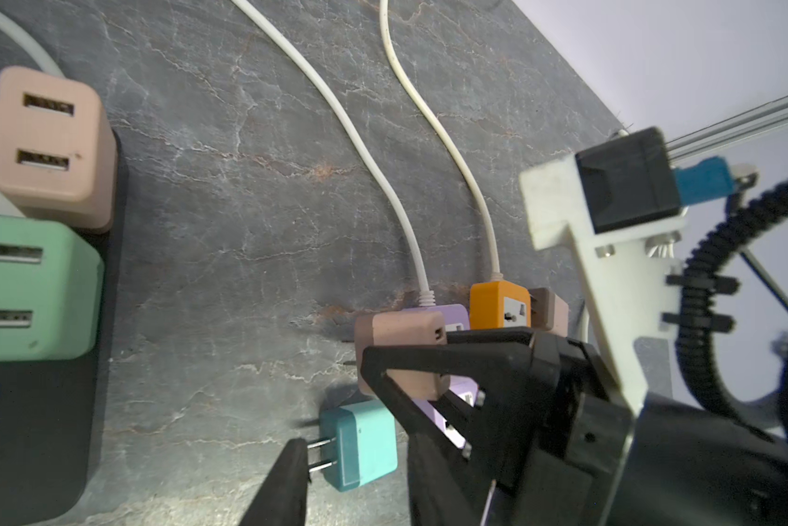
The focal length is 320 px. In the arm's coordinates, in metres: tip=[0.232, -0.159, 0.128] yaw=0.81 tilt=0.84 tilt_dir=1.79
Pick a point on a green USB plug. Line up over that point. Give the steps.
Green USB plug: at (20, 311)
Going straight down, the gripper lands at: (349, 459)
Error right in the image ≈ -0.087 m
Error up in the image ≈ 0.041 m
Image right, in the arm's axes = (cos(yaw), sin(yaw)) = (cos(0.81), sin(0.81)) = (0.689, 0.724)
Image up, in the arm's axes = (-sin(yaw), cos(yaw)) = (-0.724, 0.689)
Move = error right * image right + error up * image up = -0.087 * (0.689, 0.724) + 0.041 * (-0.724, 0.689) = (-0.090, -0.035) m
Target = tip + move = (0.232, -0.159) + (-0.090, -0.035) = (0.142, -0.194) m
Length of the move = sqrt((-0.090)^2 + (-0.035)^2) = 0.097 m
Lined up before the move (within 0.02 m)? 0.097 >= 0.02, so no
